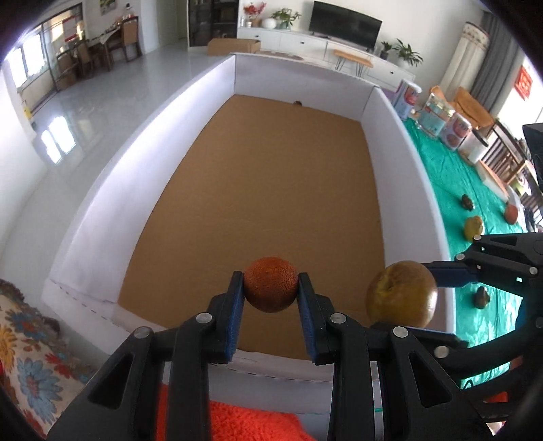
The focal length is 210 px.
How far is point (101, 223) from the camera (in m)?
0.141
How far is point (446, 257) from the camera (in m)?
0.130
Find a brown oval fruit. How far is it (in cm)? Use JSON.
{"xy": [270, 279], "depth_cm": 10.8}
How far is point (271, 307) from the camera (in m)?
0.106
